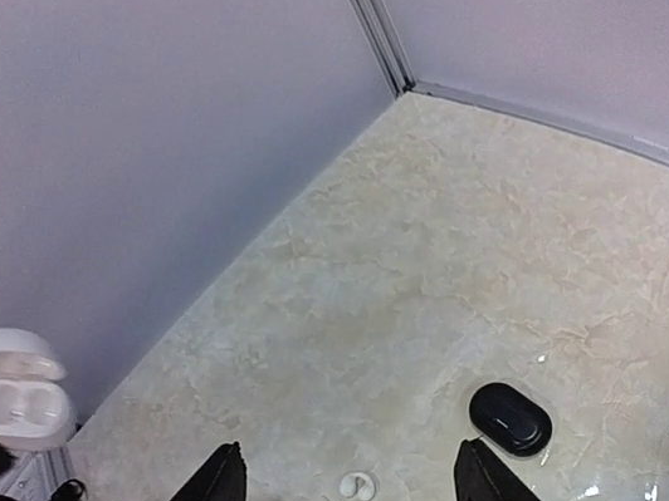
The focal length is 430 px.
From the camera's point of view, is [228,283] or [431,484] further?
[228,283]

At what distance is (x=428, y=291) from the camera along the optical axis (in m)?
0.387

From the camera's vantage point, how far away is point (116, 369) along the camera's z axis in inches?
21.19

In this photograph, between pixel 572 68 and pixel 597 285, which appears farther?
pixel 572 68

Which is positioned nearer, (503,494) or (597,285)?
(503,494)

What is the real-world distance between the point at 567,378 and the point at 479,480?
26.0 cm

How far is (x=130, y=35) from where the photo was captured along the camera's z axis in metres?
0.391

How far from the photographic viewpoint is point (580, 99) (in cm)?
41.5

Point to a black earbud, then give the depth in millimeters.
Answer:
[509,416], 268 millimeters

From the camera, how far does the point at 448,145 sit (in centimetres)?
49.1

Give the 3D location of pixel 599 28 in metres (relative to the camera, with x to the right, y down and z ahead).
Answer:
(0.258, -0.218, 0.325)

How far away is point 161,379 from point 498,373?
37.3 cm

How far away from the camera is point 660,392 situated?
24.0 cm

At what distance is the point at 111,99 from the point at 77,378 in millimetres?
373

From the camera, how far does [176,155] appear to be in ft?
1.597

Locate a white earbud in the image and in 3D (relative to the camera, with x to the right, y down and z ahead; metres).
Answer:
[356,486], at (0.016, 0.187, 0.305)

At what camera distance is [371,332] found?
388 mm

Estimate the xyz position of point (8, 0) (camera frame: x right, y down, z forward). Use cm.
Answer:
(-32.8, -24.7, 29.1)

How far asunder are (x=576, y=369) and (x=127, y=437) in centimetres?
47.2
